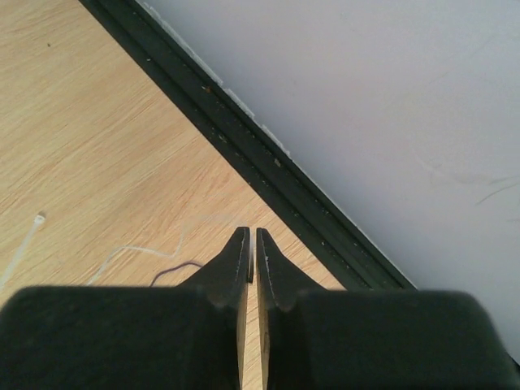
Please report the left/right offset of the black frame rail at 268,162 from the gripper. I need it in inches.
right 0.5 in
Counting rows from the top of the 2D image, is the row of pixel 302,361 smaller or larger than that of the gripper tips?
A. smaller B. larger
B. larger
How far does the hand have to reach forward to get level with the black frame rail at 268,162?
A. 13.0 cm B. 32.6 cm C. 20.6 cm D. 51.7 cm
C. 20.6 cm
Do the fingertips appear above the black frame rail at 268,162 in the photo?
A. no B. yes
A. no
